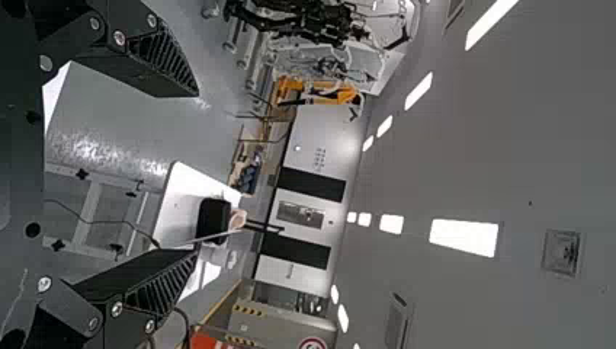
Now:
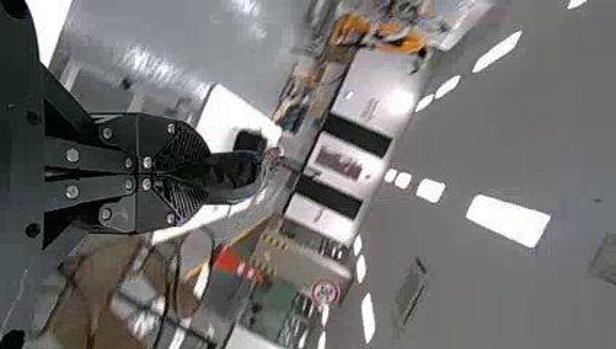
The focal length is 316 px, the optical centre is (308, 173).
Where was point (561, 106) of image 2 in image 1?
[481, 129]
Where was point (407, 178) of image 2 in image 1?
[367, 216]
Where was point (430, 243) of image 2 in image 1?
[404, 275]
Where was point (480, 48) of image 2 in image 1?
[404, 90]
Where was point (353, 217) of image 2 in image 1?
[325, 266]
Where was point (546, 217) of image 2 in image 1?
[496, 227]
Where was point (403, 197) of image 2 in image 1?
[368, 235]
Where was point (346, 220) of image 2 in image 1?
[318, 270]
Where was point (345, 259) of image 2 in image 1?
[325, 312]
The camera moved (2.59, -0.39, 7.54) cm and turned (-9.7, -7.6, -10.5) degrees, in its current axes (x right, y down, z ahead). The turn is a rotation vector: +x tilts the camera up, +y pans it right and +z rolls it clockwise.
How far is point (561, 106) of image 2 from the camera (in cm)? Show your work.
Same point in image 1: (481, 129)
Lens distortion: small
With the camera's turn undone = (481, 129) rotated by (9.7, 7.6, 10.5) degrees = (558, 107)
Parallax in x = 558 - 561 = -3 px, too small to triangulate
Depth by eye ≈ 268.8 cm
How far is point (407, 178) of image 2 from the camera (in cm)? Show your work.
Same point in image 1: (367, 216)
Lens distortion: small
With the camera's turn undone = (367, 216) rotated by (9.7, 7.6, 10.5) degrees = (406, 177)
Parallax in x = 406 - 407 = -1 px, too small to triangulate
Depth by eye ≈ 710.2 cm
